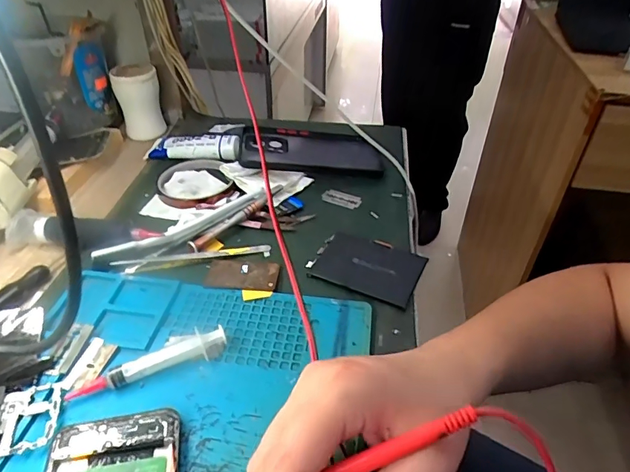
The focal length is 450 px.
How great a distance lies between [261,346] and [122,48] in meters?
0.47

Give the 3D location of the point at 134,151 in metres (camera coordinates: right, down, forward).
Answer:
(-0.223, -0.105, 0.555)

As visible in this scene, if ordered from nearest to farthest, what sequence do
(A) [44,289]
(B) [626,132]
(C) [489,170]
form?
(A) [44,289]
(B) [626,132]
(C) [489,170]

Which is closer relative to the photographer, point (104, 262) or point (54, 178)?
point (54, 178)

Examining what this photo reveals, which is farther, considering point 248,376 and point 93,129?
point 93,129

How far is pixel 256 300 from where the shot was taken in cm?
35.9

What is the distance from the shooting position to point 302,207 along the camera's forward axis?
0.46 metres

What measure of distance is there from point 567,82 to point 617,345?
0.53m

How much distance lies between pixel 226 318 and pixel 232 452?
0.342ft

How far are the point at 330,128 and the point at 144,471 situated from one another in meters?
0.42

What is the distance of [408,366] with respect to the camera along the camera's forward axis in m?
0.22

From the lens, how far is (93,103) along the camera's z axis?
1.770 ft

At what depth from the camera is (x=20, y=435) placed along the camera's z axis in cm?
26.9

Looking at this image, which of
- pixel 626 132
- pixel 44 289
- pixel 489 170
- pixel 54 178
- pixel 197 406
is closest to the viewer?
pixel 54 178

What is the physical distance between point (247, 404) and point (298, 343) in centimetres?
5.7

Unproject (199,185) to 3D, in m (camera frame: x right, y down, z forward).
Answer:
(-0.128, -0.055, 0.497)

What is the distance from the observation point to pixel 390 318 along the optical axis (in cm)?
34.6

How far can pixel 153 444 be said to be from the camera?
26.6 cm

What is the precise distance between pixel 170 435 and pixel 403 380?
0.491 feet

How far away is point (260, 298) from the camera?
1.183ft

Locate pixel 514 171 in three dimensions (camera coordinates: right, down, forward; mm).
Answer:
(432, -139, 973)

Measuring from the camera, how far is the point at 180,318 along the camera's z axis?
1.143 feet

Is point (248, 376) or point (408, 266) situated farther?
point (408, 266)
